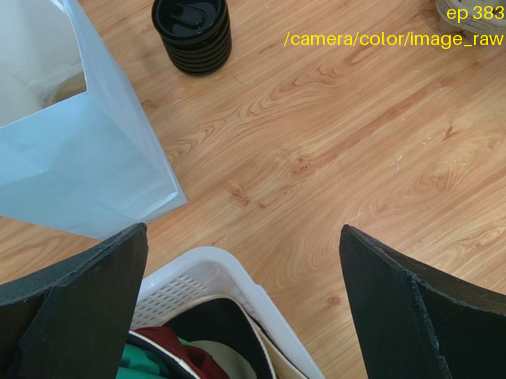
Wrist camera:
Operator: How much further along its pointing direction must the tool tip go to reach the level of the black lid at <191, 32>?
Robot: 32.8 cm
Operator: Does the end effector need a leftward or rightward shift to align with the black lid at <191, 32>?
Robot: left
